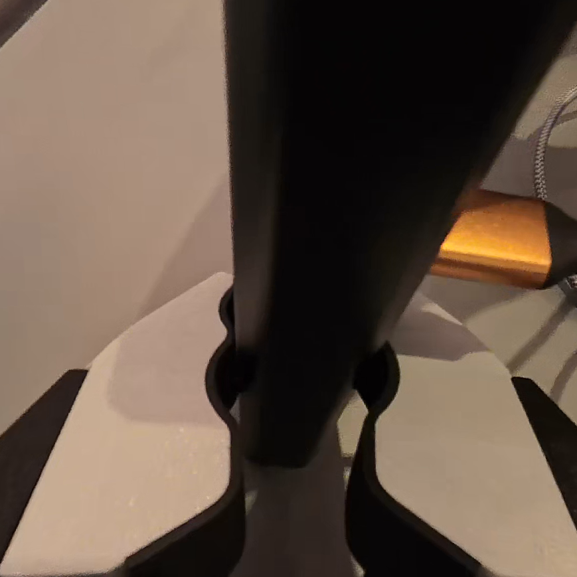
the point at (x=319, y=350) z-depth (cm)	9
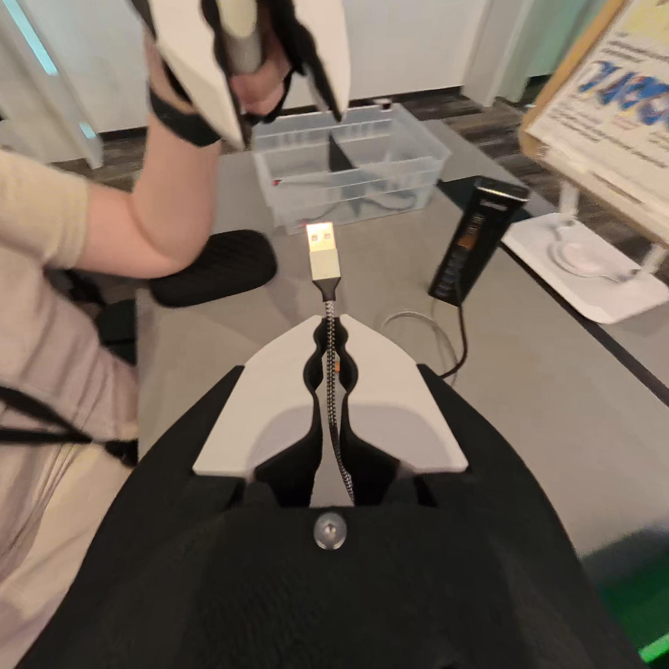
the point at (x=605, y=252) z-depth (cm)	47
